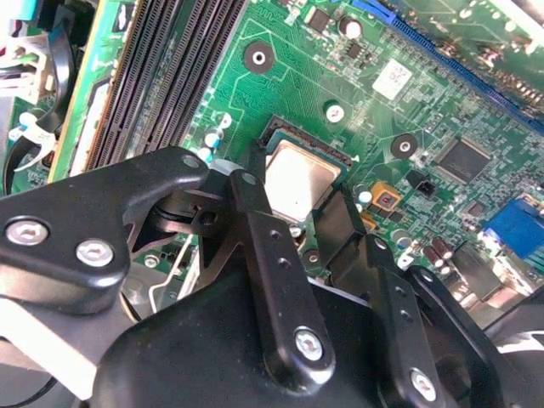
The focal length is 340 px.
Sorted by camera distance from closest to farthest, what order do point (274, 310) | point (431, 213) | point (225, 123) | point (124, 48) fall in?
point (274, 310), point (124, 48), point (225, 123), point (431, 213)

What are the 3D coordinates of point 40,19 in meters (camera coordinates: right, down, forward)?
(-0.073, -0.058, 0.106)

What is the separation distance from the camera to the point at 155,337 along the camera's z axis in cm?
5.8

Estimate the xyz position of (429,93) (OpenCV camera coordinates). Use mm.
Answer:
(66, -46, 140)

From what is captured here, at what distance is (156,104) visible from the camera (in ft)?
0.45

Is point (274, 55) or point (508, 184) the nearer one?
point (274, 55)

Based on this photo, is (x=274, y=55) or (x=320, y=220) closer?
(x=274, y=55)

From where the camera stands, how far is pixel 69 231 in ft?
0.21

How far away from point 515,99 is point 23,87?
17.2 centimetres

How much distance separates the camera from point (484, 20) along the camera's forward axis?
7.1 centimetres

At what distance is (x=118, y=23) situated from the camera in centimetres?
10.3

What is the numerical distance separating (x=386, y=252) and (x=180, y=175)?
0.247 feet

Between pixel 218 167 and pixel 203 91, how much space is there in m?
0.03

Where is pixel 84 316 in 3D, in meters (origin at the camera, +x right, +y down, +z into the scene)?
(-0.035, 0.022, 0.063)

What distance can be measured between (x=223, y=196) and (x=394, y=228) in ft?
0.35

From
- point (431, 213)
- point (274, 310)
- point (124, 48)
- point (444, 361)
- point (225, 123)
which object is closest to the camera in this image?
point (274, 310)

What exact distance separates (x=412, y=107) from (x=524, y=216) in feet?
0.26

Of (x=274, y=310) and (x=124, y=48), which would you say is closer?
(x=274, y=310)

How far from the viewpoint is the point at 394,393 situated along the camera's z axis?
0.218 feet

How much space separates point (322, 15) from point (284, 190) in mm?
72

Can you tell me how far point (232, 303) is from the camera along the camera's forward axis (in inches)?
2.83

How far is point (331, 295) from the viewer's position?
0.294ft

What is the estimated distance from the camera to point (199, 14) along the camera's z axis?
0.388 feet
